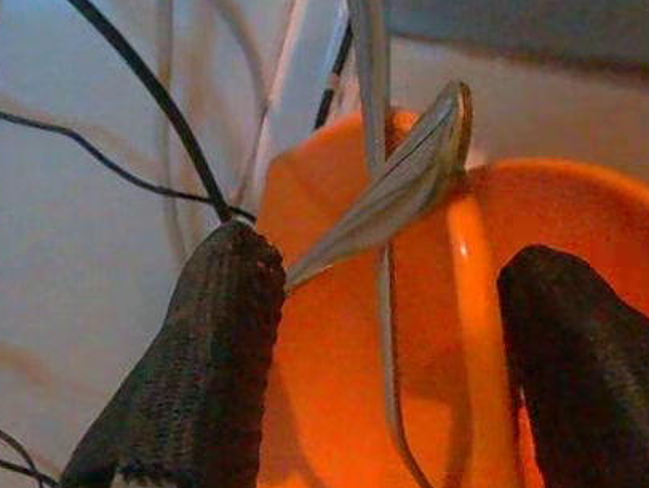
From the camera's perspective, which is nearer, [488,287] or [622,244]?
[488,287]

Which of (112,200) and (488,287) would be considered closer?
(488,287)

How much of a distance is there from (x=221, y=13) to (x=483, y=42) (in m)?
0.19

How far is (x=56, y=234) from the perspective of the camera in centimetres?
38.7

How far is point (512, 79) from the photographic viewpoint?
0.681 feet

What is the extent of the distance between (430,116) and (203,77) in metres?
0.28

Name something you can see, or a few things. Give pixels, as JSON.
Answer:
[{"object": "metal fork", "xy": [370, 50]}]

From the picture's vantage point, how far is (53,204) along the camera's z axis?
0.38 m

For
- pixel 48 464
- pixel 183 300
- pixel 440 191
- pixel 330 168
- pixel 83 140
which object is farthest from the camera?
pixel 48 464

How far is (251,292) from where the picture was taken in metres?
0.09

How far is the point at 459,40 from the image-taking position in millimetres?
250

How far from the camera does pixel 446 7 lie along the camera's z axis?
10.55 inches

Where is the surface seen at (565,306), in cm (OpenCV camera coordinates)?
(3.0, 0.8, 8.1)

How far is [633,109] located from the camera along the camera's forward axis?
0.489ft

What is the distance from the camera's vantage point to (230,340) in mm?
76

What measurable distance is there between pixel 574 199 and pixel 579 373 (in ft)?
0.26

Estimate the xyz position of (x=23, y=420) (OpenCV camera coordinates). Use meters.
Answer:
(-0.199, 0.117, 0.431)
